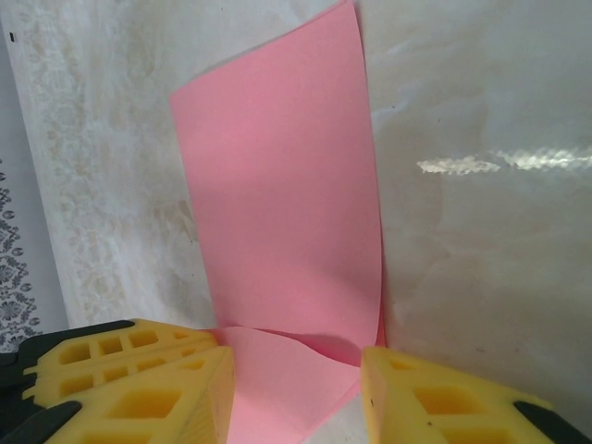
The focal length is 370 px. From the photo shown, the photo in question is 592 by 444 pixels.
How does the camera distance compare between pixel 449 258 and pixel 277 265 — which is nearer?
pixel 449 258

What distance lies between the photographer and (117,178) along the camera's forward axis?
244 mm

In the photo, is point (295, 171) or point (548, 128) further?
point (295, 171)

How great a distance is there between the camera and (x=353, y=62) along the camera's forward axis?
9.0 centimetres

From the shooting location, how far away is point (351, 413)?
114mm

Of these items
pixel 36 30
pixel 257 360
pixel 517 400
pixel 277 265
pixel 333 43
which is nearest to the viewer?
pixel 517 400

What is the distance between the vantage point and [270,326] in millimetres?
139

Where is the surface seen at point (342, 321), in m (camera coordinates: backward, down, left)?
(-0.109, 0.029, -0.014)

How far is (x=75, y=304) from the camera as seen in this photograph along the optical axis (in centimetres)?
48.1

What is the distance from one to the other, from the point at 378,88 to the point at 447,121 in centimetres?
1.9

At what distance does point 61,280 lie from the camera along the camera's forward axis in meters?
0.538

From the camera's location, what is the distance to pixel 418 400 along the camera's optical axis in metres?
0.065

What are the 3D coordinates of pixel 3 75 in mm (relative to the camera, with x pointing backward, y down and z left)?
(-519, -217, 422)

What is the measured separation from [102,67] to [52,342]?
171mm

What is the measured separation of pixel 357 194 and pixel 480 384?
51mm

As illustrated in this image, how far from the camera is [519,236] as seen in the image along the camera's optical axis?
70 millimetres

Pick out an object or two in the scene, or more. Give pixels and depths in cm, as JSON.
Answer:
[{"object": "paper", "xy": [287, 203], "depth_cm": 11.8}]

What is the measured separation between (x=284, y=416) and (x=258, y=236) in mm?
72
